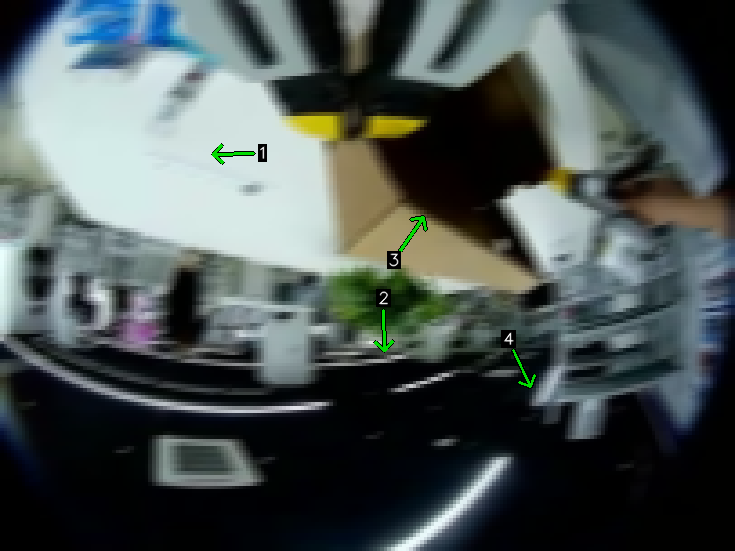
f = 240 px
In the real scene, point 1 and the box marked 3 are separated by 16.5 in, point to point.
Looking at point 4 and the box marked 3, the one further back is point 4.
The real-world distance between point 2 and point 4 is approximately 142.9 in.
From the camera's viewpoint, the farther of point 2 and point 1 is point 2.
